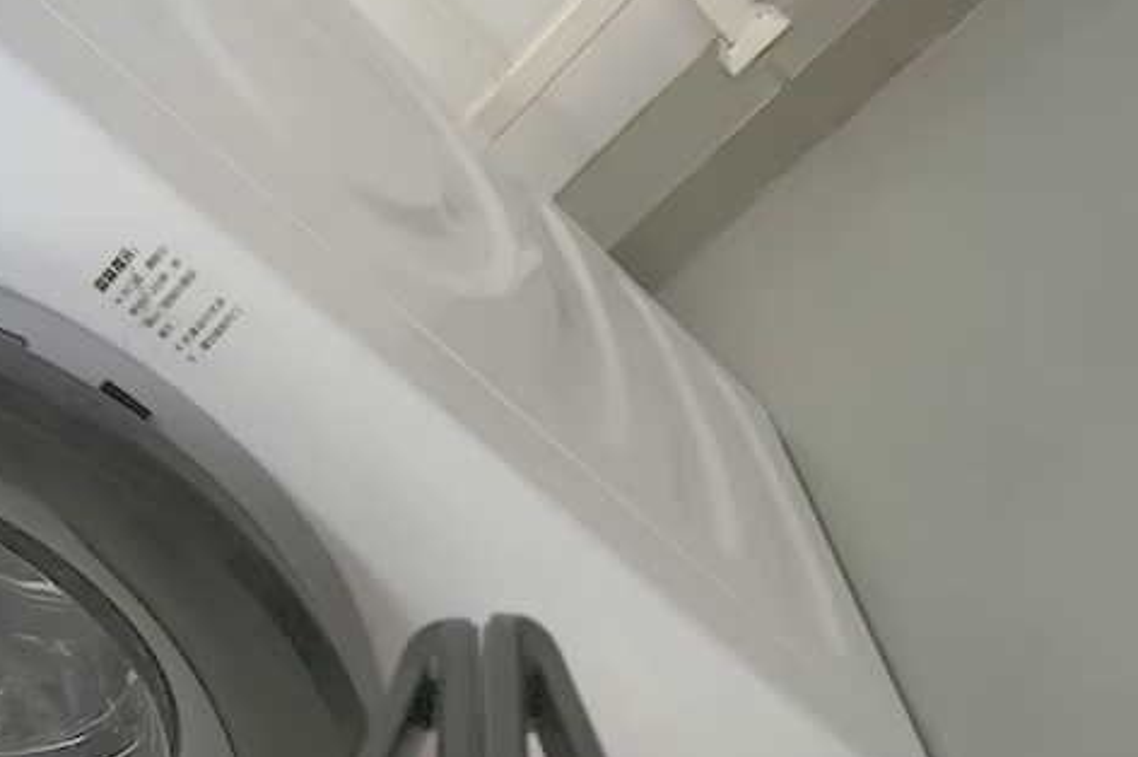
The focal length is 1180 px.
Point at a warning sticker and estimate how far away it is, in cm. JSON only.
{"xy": [172, 302], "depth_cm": 40.7}
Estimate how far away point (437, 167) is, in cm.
59.7
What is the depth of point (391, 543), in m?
0.466
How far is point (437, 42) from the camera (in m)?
1.219
